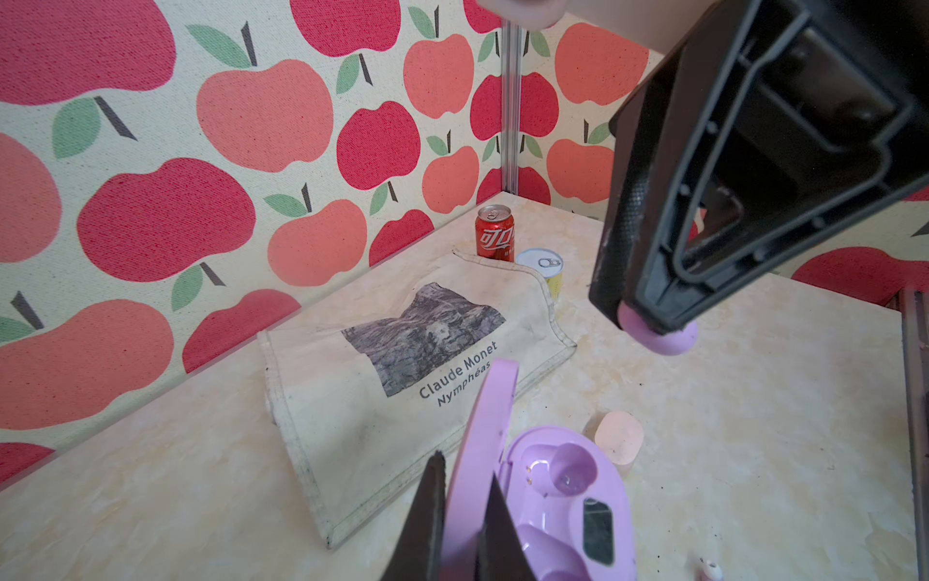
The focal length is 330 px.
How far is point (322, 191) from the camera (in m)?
0.571
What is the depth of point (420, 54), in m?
0.619
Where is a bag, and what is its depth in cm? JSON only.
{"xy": [352, 403], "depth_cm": 31.6}
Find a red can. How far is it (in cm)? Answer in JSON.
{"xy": [494, 236], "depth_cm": 51.8}
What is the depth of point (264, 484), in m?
0.351
